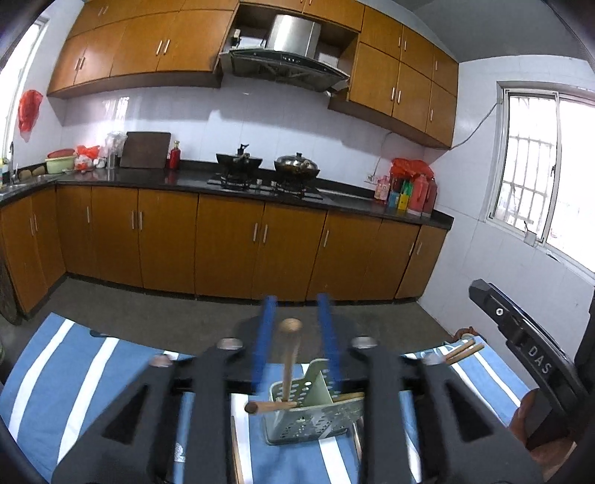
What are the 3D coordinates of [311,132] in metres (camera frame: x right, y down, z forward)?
(0.120, -0.886, 1.720)

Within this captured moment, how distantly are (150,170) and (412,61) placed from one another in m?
2.24

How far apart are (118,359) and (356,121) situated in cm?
211.0

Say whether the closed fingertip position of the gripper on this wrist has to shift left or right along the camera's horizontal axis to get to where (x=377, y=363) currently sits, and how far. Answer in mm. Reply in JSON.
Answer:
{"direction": "right", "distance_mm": 27}

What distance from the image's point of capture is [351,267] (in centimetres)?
158.9

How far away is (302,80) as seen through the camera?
1.40 m

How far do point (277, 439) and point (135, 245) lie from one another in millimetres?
1375

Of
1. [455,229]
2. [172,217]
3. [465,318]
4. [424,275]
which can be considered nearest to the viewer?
[172,217]

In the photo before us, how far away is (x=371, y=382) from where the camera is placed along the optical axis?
0.194 feet

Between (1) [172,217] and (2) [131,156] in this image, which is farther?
(2) [131,156]

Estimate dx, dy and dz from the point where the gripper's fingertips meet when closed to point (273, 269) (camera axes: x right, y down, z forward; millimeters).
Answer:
(-147, 140, 1324)

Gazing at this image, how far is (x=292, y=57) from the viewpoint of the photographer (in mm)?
1072

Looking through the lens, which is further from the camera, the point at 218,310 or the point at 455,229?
the point at 455,229

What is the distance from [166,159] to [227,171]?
583 mm

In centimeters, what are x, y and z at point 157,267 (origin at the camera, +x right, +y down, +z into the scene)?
(-88.6, 16.2, 126.1)

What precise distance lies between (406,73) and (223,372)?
2067mm

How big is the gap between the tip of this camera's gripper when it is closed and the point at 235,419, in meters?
0.28

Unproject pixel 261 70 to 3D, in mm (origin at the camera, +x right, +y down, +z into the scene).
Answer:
(-247, -1204, 1280)

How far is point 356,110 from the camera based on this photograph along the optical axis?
5.010 ft

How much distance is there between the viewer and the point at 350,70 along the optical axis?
1287mm

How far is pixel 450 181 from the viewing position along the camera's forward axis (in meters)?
1.68

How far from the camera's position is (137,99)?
126.1 centimetres

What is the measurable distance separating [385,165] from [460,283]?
125.2cm

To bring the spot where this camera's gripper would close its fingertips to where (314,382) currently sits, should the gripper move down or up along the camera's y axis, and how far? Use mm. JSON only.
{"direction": "down", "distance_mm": 150}

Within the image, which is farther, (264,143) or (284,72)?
(264,143)

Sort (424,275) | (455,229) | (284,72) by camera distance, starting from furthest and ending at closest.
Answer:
(424,275) → (455,229) → (284,72)

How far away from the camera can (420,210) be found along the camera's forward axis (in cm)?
177.7
